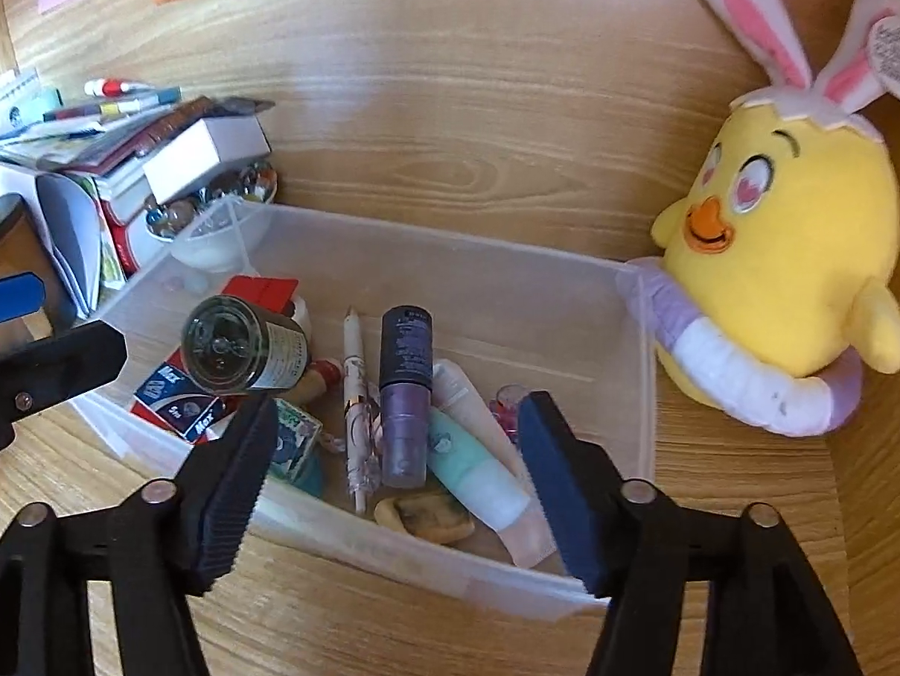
The purple bottle less wide than 4 cm? (yes/no)
yes
Is the dark green jar or the purple bottle the nearer one?
dark green jar
